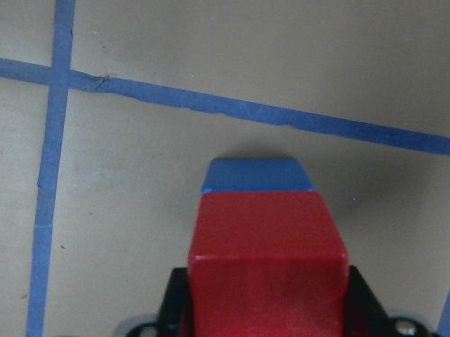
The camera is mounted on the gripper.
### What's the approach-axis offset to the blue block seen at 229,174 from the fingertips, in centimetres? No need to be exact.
about 4 centimetres

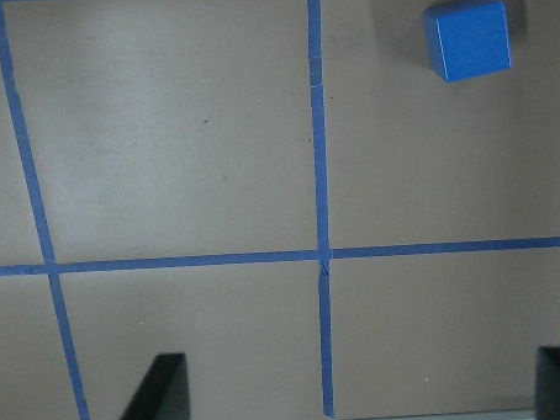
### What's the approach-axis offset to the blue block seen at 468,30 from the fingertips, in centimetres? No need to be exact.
about 26 centimetres

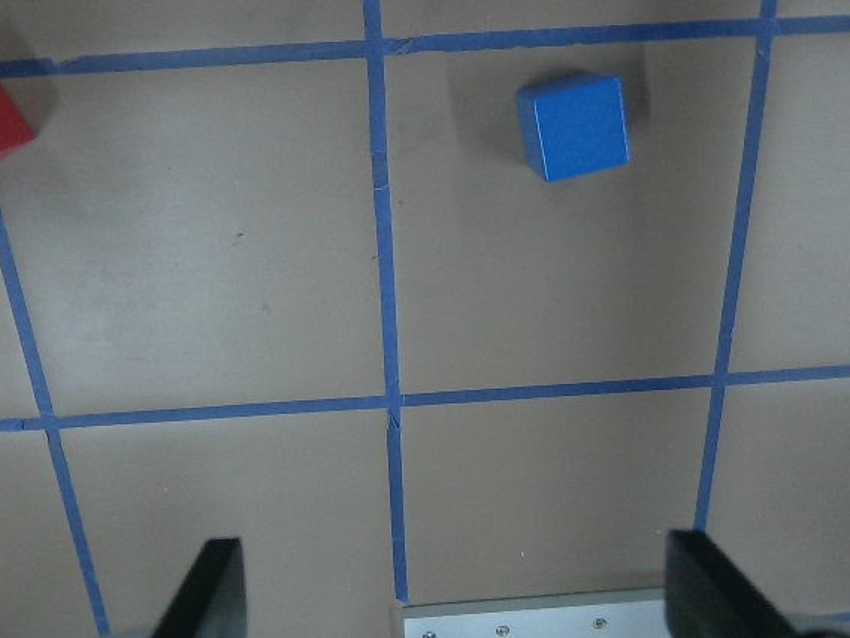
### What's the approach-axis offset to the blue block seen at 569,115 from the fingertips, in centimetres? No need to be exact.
about 24 centimetres

